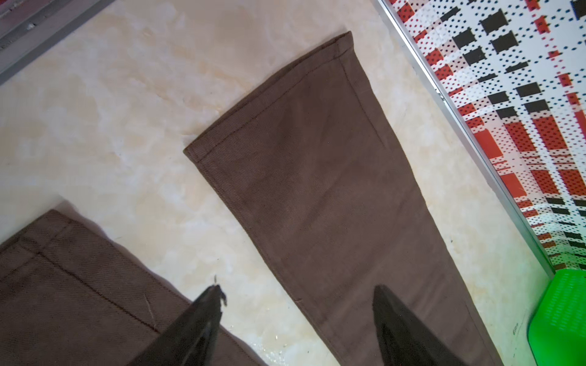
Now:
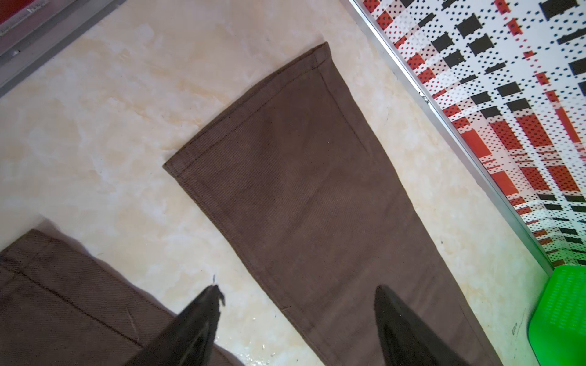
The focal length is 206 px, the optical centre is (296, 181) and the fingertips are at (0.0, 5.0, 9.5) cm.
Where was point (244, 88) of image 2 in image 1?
[266, 74]
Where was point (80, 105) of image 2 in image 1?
[100, 83]
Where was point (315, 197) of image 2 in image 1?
[332, 190]
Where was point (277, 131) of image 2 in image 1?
[297, 121]
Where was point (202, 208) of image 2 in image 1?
[221, 196]
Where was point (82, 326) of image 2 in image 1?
[100, 309]
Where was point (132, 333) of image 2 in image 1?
[149, 318]
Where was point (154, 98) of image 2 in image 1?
[175, 80]
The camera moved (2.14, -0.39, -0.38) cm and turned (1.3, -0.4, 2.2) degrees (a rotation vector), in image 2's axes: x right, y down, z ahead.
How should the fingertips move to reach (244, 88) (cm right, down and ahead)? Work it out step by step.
Same point in image 1: (266, 74)
Lens distortion: small
Corrected for the turn = (266, 74) rotated by (-1.3, 0.4, -2.2) degrees = (264, 81)
Shift in x = 264 - 244 = 20 px
Pixels from centre = 264 - 296 = -32 px
Depth = (focal length * move right - pixels from centre * move ahead) / shift = (206 * 2.14 - (-32) * (-0.38)) / 20 = (440.84 - 12.16) / 20 = 428.68 / 20 = 21.4 cm
Right of the camera ~ -5.4 cm
Down from the camera ~ -9.1 cm
Offset = (right, down, depth) - fingertips = (-5.4, -9.1, 21.4) - (0.0, 5.0, 9.5) = (-5.4, -14.1, 11.9) cm
If I closed now, would that point be between the fingertips? no
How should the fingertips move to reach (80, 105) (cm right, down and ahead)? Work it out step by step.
Same point in image 1: (100, 83)
Lens distortion: small
Corrected for the turn = (100, 83) rotated by (-1.3, 0.4, -2.2) degrees = (101, 97)
Shift in x = 101 - 80 = 21 px
Pixels from centre = 101 - 296 = -195 px
Depth = (focal length * move right - pixels from centre * move ahead) / shift = (206 * 2.14 - (-195) * (-0.38)) / 21 = (440.84 - 74.1) / 21 = 366.74 / 21 = 17.5 cm
Right of the camera ~ -18.4 cm
Down from the camera ~ -6.1 cm
Offset = (right, down, depth) - fingertips = (-18.4, -6.1, 17.5) - (0.0, 5.0, 9.5) = (-18.4, -11.1, 8.0) cm
If I closed now, would that point be between the fingertips? no
